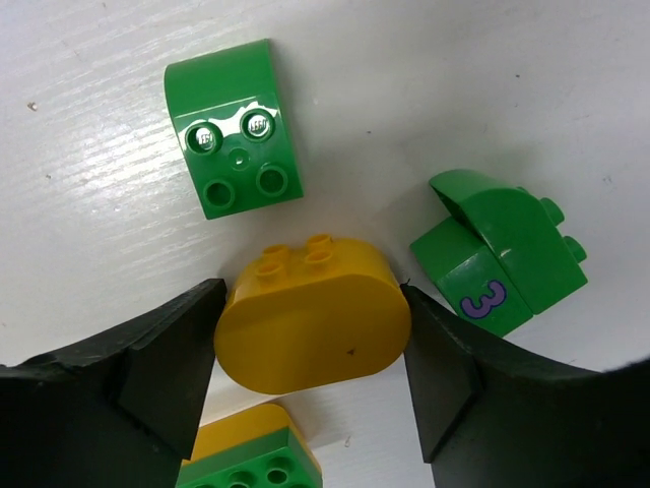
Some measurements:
What distance is pixel (495, 109) from the camera at in centimetres?
Answer: 13.3
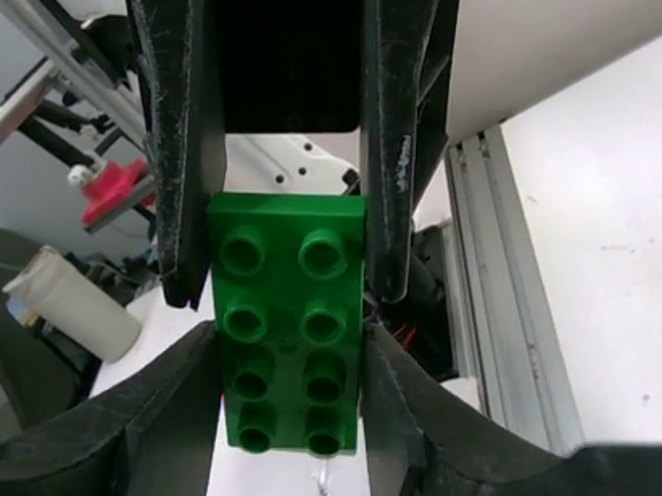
What distance is pixel (189, 231) from the camera at in centimetres?
Answer: 11.4
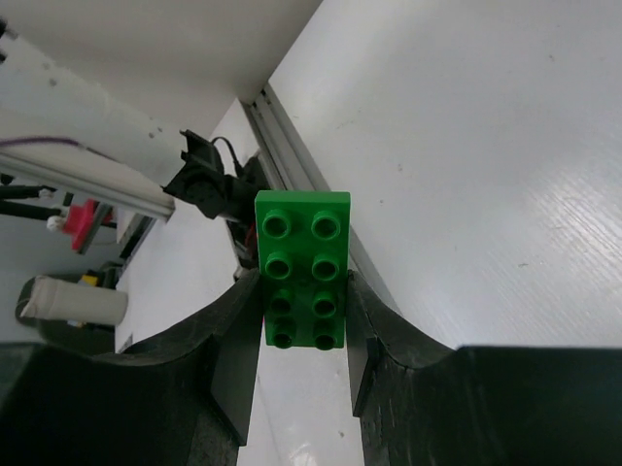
What distance is pixel (467, 249) from the camera at in centimetres?
Answer: 32.3
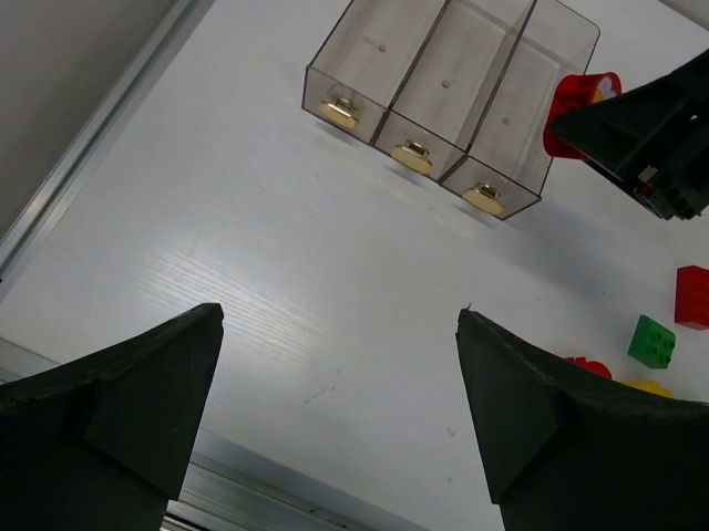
What distance is pixel (438, 352) from the camera at in centimetres?
Answer: 40.6
